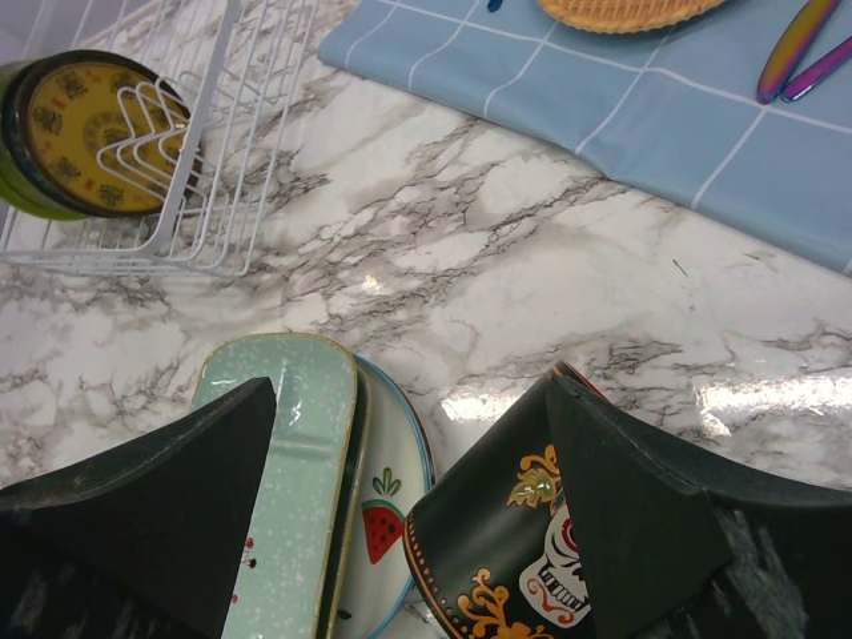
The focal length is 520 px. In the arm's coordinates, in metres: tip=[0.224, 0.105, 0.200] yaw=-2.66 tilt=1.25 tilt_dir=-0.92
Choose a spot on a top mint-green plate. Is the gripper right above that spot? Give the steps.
Top mint-green plate: at (312, 372)
Going straight down, the gripper lands at: (512, 430)
Error right in the picture ≈ -0.149 m
Error up in the picture ≈ 0.053 m
Picture right, in the arm's axes = (cos(yaw), sin(yaw)) = (cos(-2.66), sin(-2.66)) = (-0.886, -0.463)
Picture up, in the arm's axes = (-sin(yaw), cos(yaw)) = (0.463, -0.886)
Move = error right · picture right + error up · picture up = -0.149 · (-0.886, -0.463) + 0.053 · (0.463, -0.886) = (0.157, 0.022) m
Target = tip + move = (0.224, 0.105) + (0.157, 0.022) = (0.381, 0.127) m
Distance to move = √(0.157² + 0.022²) = 0.159 m
Lined up (within 0.02 m)? 0.159 ≥ 0.02, so no
